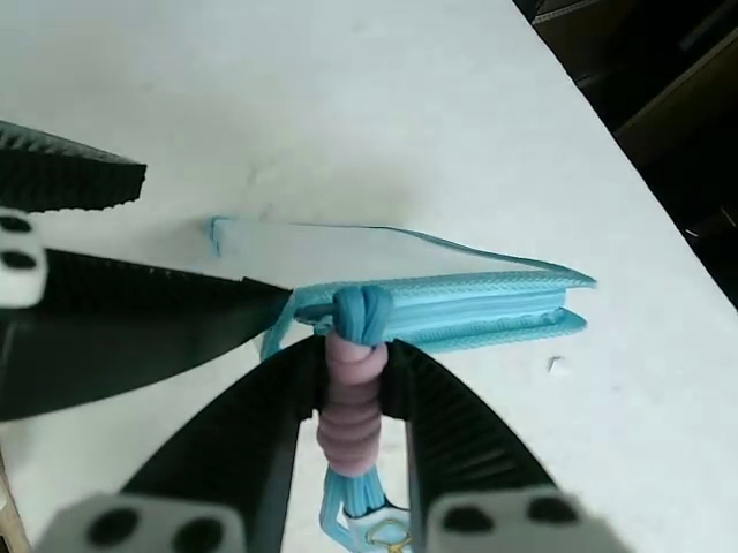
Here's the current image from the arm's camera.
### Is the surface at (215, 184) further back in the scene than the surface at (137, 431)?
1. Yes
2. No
1.

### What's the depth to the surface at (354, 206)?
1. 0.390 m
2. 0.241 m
1.

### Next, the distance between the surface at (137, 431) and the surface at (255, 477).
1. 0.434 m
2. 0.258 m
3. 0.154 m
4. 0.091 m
2.

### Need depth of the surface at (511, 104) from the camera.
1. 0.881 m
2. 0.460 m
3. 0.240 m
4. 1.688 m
2.

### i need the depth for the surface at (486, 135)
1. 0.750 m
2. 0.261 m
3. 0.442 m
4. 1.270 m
3.

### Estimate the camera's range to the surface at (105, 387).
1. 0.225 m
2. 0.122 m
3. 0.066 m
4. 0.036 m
2.

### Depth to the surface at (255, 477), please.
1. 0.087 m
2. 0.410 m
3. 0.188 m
1.

